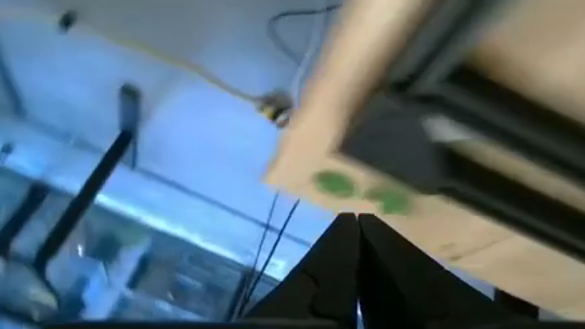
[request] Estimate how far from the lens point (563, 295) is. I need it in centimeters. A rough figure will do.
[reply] 32 centimeters
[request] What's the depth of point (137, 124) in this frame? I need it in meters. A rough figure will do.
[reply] 1.70 meters
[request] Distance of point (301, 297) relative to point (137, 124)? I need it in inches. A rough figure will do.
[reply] 69 inches
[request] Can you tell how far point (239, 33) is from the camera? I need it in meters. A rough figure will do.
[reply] 1.15 meters
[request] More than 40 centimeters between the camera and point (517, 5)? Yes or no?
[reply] no
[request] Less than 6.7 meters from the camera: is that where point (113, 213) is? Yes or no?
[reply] yes
